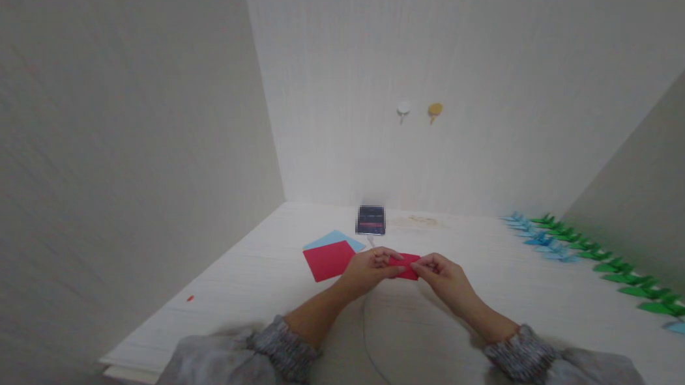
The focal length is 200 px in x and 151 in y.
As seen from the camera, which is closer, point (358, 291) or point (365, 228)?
point (358, 291)

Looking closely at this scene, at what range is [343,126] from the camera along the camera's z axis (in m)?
0.530

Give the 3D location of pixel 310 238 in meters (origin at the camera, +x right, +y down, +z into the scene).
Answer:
(-0.076, 0.148, 0.501)

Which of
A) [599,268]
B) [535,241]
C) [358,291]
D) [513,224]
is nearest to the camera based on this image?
[358,291]

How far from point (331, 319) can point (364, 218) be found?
33.6 centimetres

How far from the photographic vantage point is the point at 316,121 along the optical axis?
535 millimetres

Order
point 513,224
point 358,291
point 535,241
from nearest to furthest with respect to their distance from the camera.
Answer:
point 358,291
point 535,241
point 513,224

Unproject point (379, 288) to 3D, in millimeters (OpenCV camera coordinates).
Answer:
(66, 221, 348)

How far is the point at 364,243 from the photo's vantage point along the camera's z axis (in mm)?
473

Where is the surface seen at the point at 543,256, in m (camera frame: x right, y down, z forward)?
(0.454, 0.193, 0.428)

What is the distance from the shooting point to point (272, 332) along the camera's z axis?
9.48 inches

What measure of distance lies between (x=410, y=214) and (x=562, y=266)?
0.352 m

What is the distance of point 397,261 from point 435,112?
43.0 cm

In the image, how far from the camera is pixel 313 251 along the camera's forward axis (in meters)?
0.457

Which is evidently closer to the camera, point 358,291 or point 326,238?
point 358,291

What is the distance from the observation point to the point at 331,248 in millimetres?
461

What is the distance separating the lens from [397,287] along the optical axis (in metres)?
0.349

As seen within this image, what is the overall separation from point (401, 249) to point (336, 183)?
0.313 m

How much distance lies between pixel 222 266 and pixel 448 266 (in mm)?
419

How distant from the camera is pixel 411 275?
0.324m

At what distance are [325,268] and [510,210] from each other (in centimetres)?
58.3

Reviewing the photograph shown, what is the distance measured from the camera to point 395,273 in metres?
0.321
